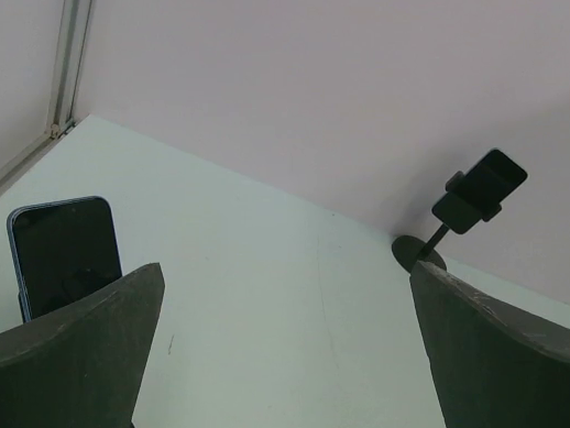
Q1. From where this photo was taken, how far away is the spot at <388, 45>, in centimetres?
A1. Looks like 64 centimetres.

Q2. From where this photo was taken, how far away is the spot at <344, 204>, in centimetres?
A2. Looks like 81 centimetres.

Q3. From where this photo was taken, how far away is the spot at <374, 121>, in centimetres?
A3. Looks like 71 centimetres.

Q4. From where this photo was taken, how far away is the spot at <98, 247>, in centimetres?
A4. Looks like 33 centimetres.

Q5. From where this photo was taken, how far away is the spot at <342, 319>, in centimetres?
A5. Looks like 60 centimetres.

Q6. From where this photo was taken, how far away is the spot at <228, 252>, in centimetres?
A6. Looks like 61 centimetres.

